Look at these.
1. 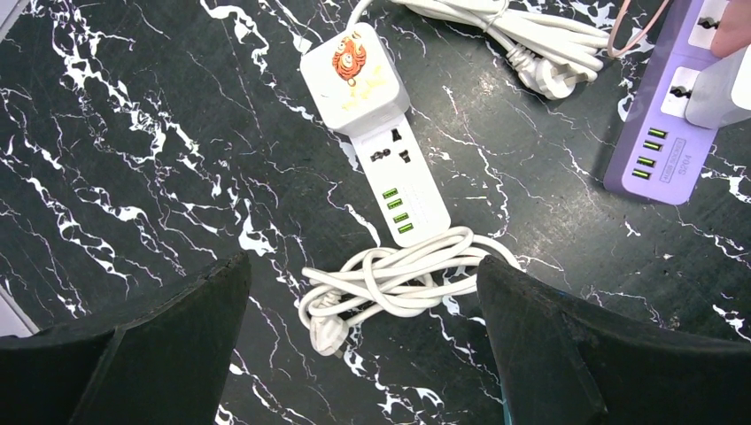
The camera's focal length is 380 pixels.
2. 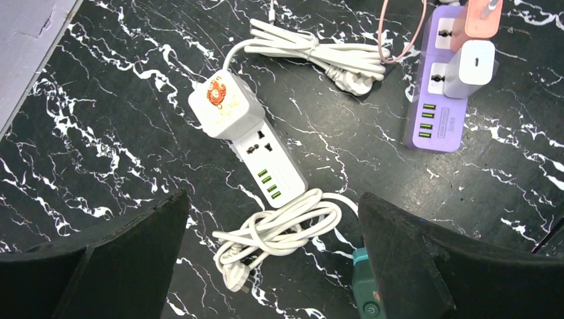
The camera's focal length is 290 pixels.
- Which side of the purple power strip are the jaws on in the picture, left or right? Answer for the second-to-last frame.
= left
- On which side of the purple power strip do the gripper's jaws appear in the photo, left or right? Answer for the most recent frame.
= left
